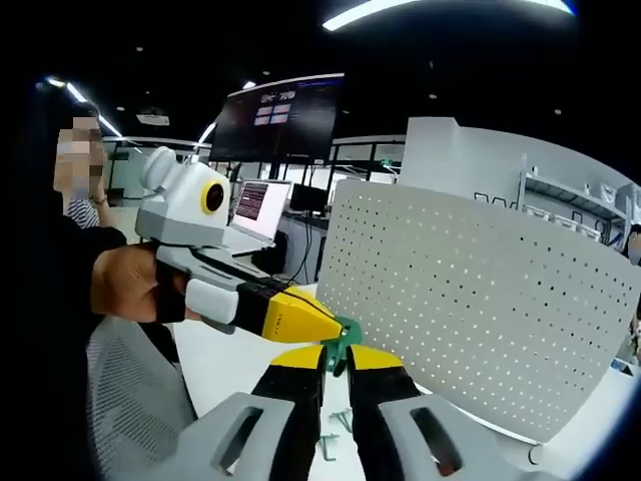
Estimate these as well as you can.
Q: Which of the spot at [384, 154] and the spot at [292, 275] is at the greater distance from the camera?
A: The spot at [384, 154] is farther.
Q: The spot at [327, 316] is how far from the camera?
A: Roughly 4.9 inches from the viewpoint.
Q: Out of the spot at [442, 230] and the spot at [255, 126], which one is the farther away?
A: Looks like the spot at [255, 126].
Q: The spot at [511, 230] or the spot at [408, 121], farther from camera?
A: It's the spot at [408, 121].
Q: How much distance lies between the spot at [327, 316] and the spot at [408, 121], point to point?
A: Looks like 132.9 inches.
